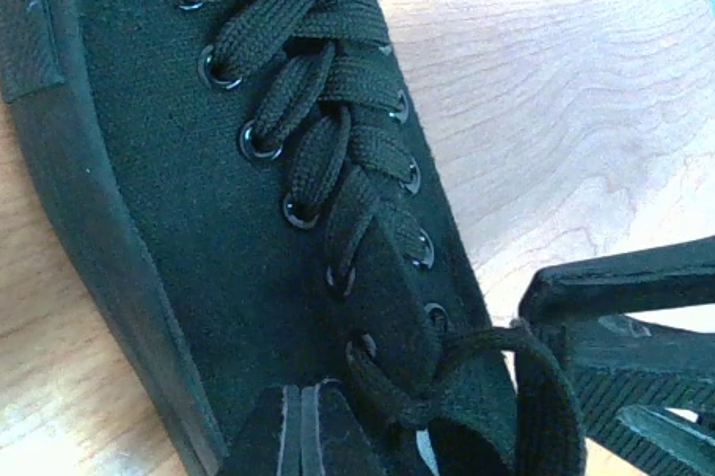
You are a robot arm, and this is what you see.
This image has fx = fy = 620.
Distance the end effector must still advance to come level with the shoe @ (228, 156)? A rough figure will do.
4 cm
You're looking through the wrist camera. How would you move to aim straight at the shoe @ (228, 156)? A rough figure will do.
1 cm left / 3 cm up
